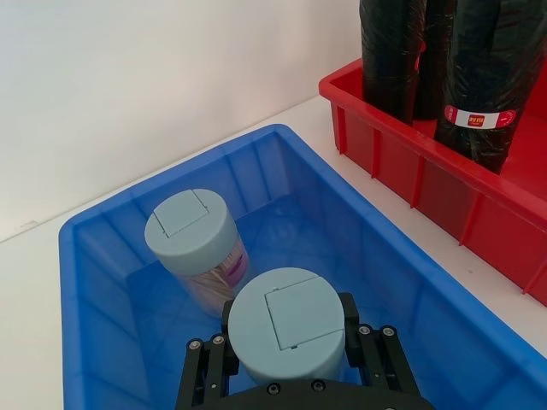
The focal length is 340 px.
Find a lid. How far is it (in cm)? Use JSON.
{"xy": [191, 231], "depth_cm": 18.1}
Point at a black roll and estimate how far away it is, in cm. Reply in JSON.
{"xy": [391, 23], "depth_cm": 21.5}
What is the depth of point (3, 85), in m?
0.26
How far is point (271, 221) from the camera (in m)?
0.28
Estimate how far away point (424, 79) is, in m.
0.30
